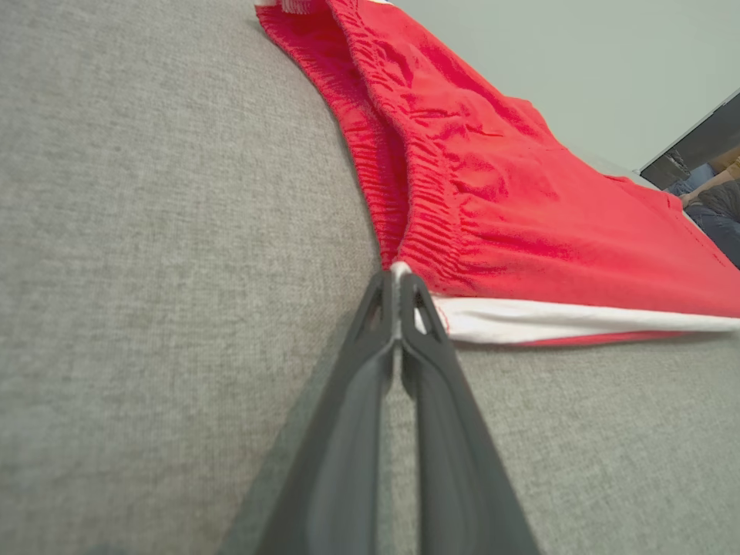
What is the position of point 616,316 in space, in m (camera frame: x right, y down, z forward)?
(0.112, 0.018, 0.167)

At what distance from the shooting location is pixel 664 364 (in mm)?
193

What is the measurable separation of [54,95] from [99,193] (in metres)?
0.037

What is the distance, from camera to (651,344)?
19.8 centimetres

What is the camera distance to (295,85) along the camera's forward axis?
167 millimetres

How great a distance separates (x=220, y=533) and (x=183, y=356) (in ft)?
0.121

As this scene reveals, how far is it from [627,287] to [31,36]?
0.251m

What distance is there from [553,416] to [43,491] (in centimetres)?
14.1

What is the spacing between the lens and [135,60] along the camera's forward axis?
0.127m

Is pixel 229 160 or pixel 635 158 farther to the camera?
pixel 635 158

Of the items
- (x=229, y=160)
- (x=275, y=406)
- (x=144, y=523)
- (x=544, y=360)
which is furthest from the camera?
(x=544, y=360)

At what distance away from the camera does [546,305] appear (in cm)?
14.3

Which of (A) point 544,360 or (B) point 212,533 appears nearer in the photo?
(B) point 212,533

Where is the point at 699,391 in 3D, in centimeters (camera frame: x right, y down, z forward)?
(18.1, 6.3, 19.7)

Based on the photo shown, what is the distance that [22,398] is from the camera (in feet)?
0.230

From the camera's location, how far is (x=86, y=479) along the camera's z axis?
69 mm

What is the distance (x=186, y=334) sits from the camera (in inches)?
3.52

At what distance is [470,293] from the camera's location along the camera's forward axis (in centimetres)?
13.1

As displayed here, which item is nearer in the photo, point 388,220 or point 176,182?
point 176,182

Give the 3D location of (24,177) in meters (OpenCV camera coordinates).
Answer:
(-0.083, -0.024, 0.089)

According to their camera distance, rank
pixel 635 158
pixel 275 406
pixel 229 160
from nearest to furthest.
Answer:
pixel 275 406
pixel 229 160
pixel 635 158
